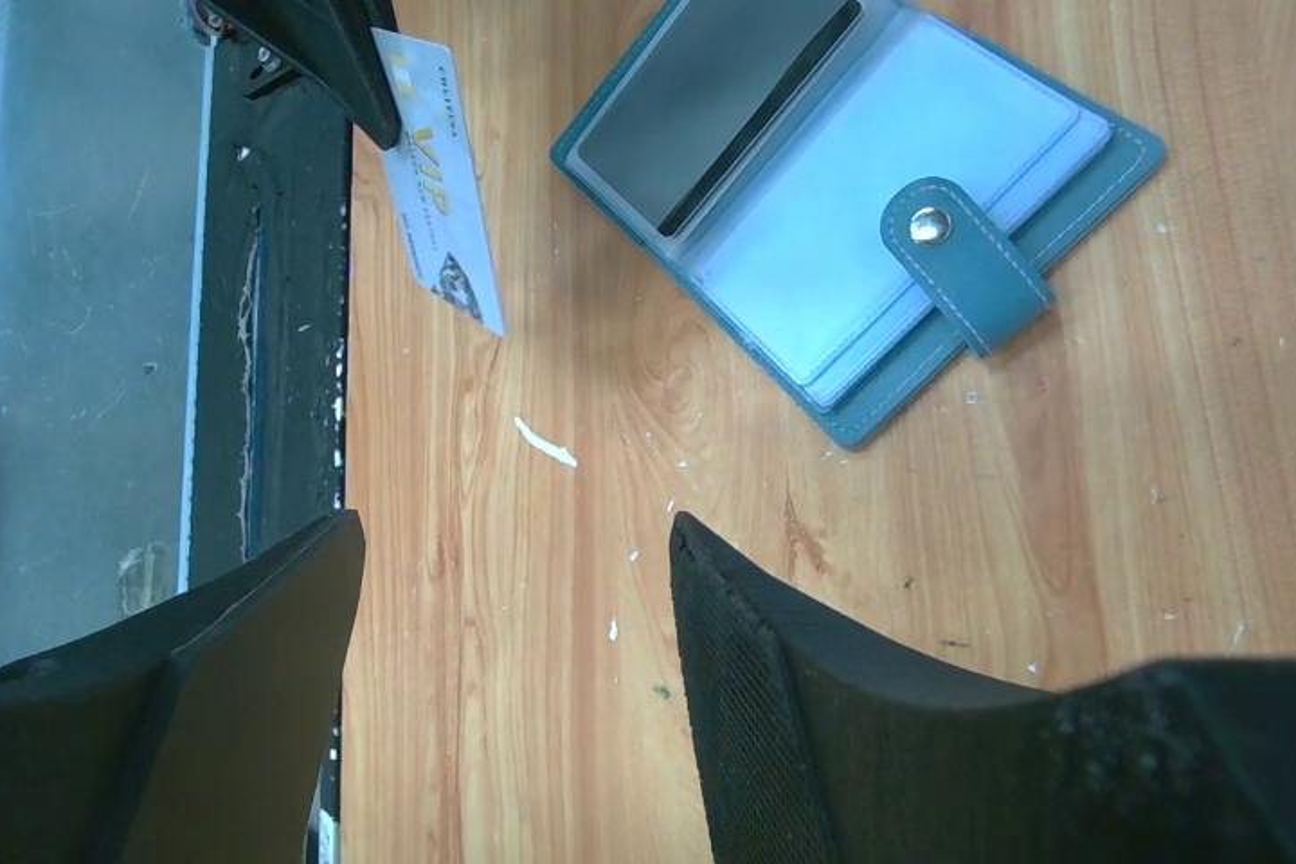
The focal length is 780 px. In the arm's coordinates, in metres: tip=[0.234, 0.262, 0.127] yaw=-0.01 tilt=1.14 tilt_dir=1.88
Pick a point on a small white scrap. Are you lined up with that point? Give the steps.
Small white scrap: pixel (542, 445)
Where the gripper would land, going straight down: (721, 543)
Gap right in the picture: about -0.068 m
Gap up in the picture: about 0.036 m
Picture right, in the arm's axes = (cos(yaw), sin(yaw)) = (cos(-0.01), sin(-0.01)) = (1.000, -0.010)
Picture up, in the arm's axes = (-sin(yaw), cos(yaw)) = (0.010, 1.000)
Move = gap right * picture right + gap up * picture up = -0.068 * (1.000, -0.010) + 0.036 * (0.010, 1.000) = (-0.068, 0.037) m
Target = tip + move = (0.234, 0.262) + (-0.068, 0.037) = (0.166, 0.299) m
Length of the move = sqrt((-0.068)^2 + 0.037^2) = 0.077 m
Lined up (within 0.02 m)? 0.077 >= 0.02, so no
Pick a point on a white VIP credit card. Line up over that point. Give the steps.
White VIP credit card: pixel (431, 170)
Where the gripper would land, going straight down: (721, 543)
Gap right in the picture: about -0.050 m
Gap up in the picture: about 0.104 m
Picture right, in the arm's axes = (cos(yaw), sin(yaw)) = (cos(-0.01), sin(-0.01)) = (1.000, -0.010)
Picture up, in the arm's axes = (-sin(yaw), cos(yaw)) = (0.010, 1.000)
Move = gap right * picture right + gap up * picture up = -0.050 * (1.000, -0.010) + 0.104 * (0.010, 1.000) = (-0.049, 0.104) m
Target = tip + move = (0.234, 0.262) + (-0.049, 0.104) = (0.185, 0.366) m
Length of the move = sqrt((-0.049)^2 + 0.104^2) = 0.115 m
Lined up to begin with (within 0.02 m)? 0.115 >= 0.02, so no
